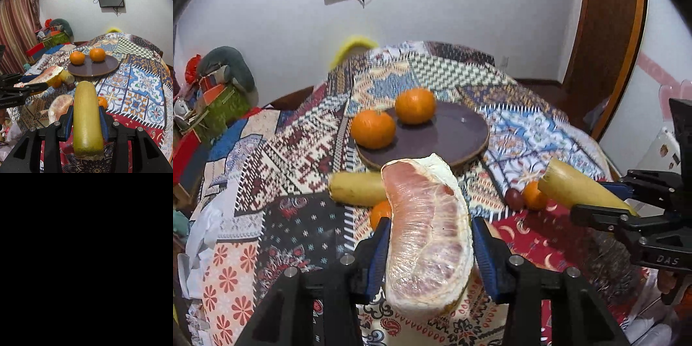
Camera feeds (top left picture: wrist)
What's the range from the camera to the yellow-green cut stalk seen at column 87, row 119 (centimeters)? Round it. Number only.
9
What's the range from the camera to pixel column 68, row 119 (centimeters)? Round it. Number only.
8
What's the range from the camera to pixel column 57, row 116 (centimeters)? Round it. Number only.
16
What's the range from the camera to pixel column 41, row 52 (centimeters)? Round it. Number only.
102
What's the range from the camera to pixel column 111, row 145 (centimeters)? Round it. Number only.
11
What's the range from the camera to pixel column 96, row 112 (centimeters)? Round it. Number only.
10
